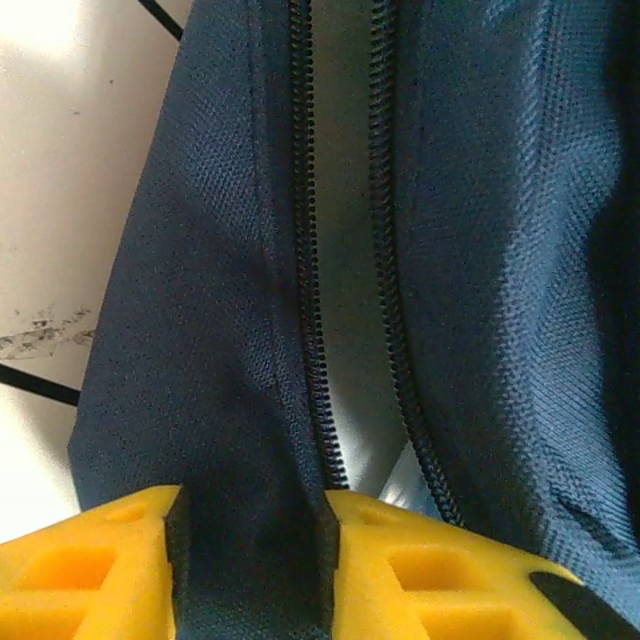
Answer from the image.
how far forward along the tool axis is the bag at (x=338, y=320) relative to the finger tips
9.7 cm
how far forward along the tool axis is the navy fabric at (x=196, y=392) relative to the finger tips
1.4 cm
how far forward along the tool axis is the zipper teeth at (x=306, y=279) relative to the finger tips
2.3 cm
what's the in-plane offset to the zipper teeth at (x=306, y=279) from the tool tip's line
1.0 cm to the right / 3.6 cm up
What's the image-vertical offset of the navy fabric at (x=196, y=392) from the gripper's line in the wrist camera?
1.7 cm up
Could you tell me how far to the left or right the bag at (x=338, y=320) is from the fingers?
3.0 cm to the right
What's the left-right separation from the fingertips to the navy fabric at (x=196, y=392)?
1.1 cm to the left
